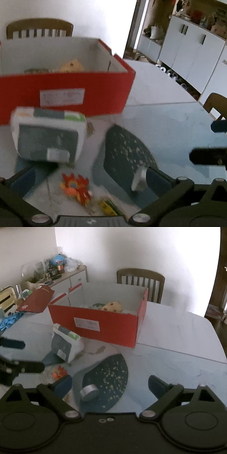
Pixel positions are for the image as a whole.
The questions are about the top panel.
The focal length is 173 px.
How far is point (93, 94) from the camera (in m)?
0.319
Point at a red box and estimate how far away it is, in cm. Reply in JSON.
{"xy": [56, 93], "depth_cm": 29.1}
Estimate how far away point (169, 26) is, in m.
2.062
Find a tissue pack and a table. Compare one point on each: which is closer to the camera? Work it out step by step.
Tissue pack: at (49, 138), depth ≈ 24.7 cm
Table: at (173, 116), depth ≈ 41.5 cm
Comparison: 24.7 < 41.5
Closer: tissue pack
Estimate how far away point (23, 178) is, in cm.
11.5
